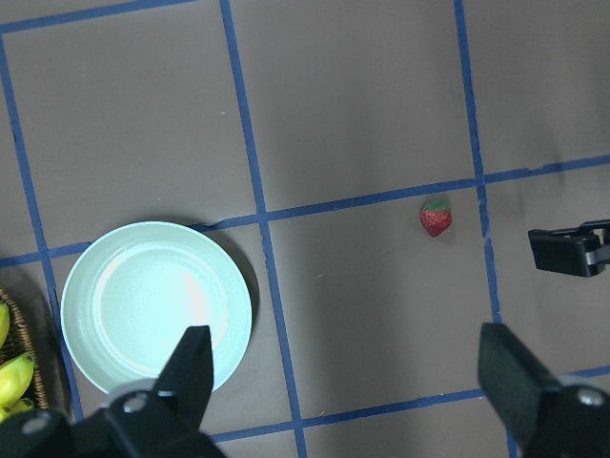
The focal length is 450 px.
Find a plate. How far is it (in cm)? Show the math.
Pixel: (153, 279)
Endpoints: (61, 309), (249, 302)
Size in pixels = √((249 - 61)² + (309 - 302)²) = 188 px
Actual size ≈ 18.6 cm
Depth = focal length · actual size / size in pixels = 450 · 18.6 / 188 = 44.5 cm
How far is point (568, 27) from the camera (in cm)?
45.6
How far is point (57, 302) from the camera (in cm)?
46.6
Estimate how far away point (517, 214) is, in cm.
47.3
